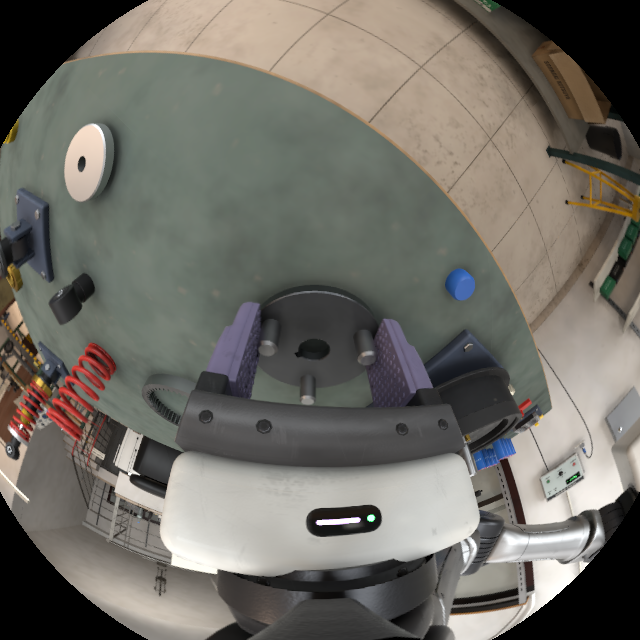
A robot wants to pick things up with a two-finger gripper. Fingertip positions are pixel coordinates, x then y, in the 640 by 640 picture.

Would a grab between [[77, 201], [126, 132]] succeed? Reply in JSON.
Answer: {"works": true}

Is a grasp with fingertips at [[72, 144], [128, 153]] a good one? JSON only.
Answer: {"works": true}

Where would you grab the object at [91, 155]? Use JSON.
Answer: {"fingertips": [[92, 214], [101, 108]]}

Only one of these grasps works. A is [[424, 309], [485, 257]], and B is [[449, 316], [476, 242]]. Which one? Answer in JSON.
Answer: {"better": "B", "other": "blocked"}

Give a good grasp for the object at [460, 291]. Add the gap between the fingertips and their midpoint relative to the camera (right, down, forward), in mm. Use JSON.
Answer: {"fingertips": [[450, 314], [464, 242]], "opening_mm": 54, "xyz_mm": [90, -25, 122]}

